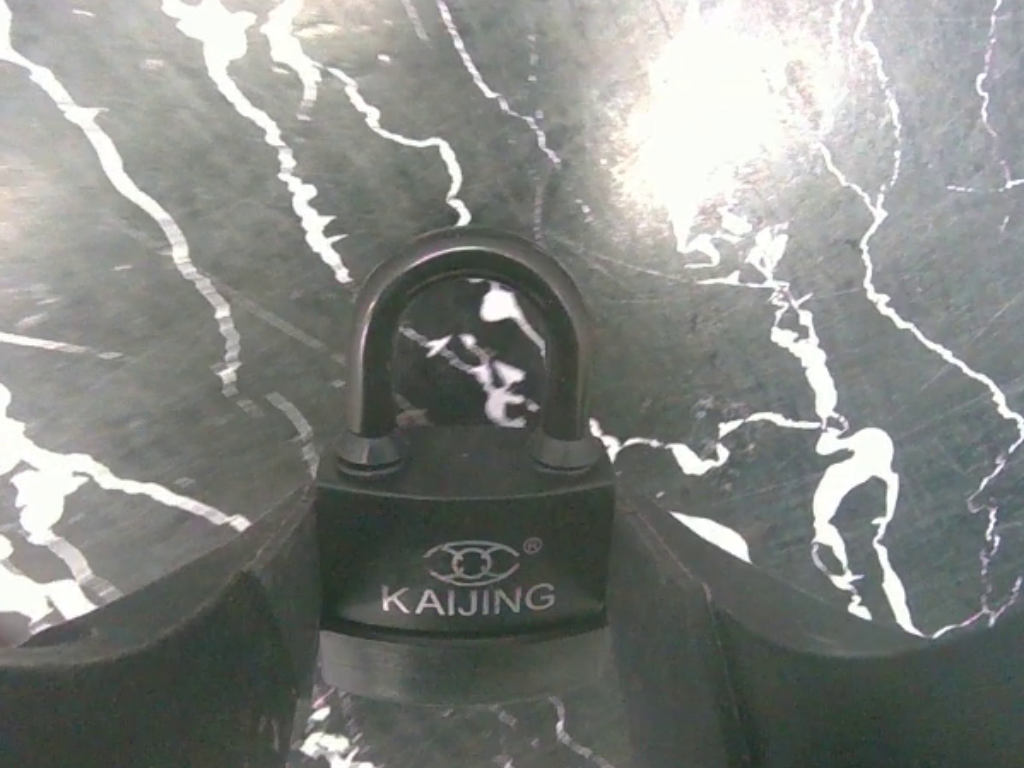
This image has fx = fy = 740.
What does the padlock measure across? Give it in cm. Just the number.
5.4
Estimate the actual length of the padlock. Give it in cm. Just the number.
8.8
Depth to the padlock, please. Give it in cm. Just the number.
12.9
